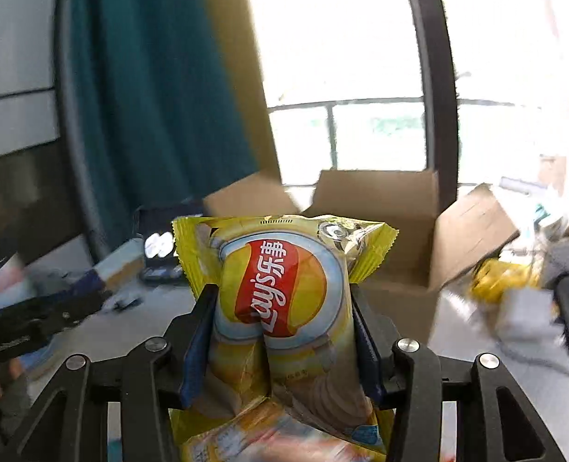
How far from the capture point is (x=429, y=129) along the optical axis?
0.513m

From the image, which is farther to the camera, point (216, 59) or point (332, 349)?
point (216, 59)

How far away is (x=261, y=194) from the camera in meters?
0.527

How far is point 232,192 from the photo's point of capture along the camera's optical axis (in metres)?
0.479

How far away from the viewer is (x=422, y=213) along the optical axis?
1.589 feet

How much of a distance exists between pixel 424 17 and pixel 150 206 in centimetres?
71.1

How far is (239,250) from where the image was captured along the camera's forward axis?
0.338 ft

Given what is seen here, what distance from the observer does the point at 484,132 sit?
1.613m

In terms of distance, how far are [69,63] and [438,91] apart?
2.799ft

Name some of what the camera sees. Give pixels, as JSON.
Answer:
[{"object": "cardboard box", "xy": [401, 246]}]

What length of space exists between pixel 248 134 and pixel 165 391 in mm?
508

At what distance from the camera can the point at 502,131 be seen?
1.549m

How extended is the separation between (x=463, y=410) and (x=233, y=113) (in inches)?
20.64

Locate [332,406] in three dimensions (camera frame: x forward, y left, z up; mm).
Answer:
(88, -17, -63)

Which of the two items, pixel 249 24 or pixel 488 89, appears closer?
pixel 249 24

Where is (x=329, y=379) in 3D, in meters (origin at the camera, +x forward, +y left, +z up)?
(0.087, -0.015, -0.051)

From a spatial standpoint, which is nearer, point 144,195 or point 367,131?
point 144,195

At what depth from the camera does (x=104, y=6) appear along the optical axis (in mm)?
408
